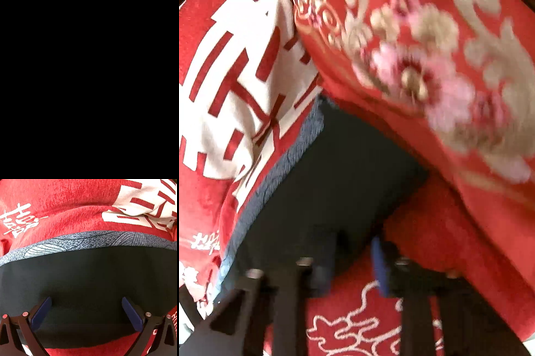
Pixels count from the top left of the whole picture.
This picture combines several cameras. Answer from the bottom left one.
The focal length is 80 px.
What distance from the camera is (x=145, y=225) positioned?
18.2cm

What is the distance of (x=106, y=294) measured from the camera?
0.10 m

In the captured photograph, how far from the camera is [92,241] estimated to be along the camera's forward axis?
0.410 feet

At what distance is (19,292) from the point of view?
101 millimetres

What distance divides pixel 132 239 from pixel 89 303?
0.406 ft

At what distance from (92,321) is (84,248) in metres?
0.11

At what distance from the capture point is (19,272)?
0.12m

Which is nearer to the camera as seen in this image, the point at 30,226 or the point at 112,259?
the point at 112,259

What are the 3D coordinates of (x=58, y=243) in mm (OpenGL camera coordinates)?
(-46, 37, -121)

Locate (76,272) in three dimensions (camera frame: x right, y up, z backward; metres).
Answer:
(-0.018, -0.007, -0.119)

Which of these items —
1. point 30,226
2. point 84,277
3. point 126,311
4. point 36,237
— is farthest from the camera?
point 30,226

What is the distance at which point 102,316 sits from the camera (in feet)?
0.31

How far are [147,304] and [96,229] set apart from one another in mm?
166

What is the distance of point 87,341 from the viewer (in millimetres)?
79

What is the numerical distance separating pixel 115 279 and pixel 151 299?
7.1 cm

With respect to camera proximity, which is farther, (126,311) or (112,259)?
(112,259)

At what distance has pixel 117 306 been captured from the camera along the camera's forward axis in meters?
0.10
